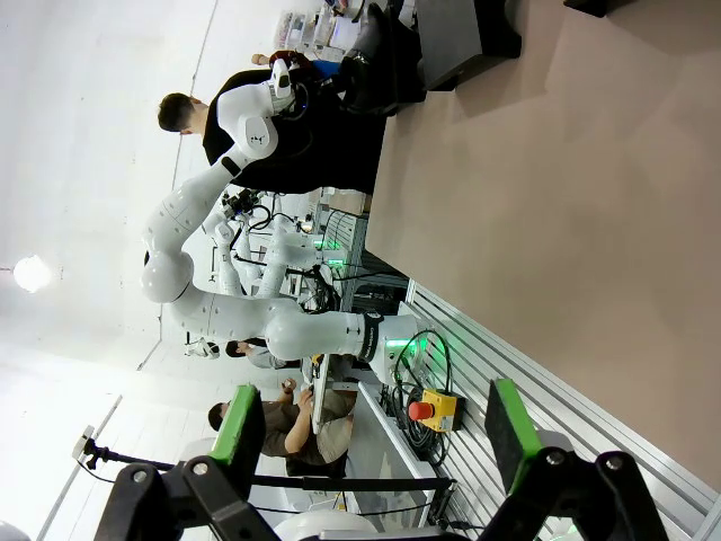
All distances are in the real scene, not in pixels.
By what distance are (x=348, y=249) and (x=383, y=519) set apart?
1.42 metres

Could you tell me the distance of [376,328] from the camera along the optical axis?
1032mm

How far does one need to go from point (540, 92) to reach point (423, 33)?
12.29 inches

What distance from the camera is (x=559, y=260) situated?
0.39 metres

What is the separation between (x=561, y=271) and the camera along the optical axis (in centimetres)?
38.2

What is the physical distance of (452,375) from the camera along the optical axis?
2.805ft

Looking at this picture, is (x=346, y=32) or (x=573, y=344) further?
(x=346, y=32)

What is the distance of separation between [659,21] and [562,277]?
277 millimetres

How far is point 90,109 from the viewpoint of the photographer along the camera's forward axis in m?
3.78

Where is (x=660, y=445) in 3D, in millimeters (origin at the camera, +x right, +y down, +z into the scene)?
(223, 124, 227)

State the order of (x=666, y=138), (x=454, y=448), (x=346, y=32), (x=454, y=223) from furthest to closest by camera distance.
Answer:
(x=346, y=32) > (x=454, y=448) > (x=454, y=223) > (x=666, y=138)

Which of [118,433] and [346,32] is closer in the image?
[118,433]

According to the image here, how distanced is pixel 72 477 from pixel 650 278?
299.3 cm

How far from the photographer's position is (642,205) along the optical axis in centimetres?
28.1

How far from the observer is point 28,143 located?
3516mm

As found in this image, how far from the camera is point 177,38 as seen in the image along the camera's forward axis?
4093 millimetres

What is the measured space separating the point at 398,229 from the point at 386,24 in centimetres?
47.3

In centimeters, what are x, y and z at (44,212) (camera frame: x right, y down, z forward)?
(-375.8, -79.1, 373.6)

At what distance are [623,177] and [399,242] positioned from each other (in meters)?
0.61

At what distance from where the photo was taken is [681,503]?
283 millimetres

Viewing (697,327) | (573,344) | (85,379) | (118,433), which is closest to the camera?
(697,327)

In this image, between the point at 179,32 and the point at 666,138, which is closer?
the point at 666,138

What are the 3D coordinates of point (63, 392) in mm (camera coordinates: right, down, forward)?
(-2618, 997, 2797)
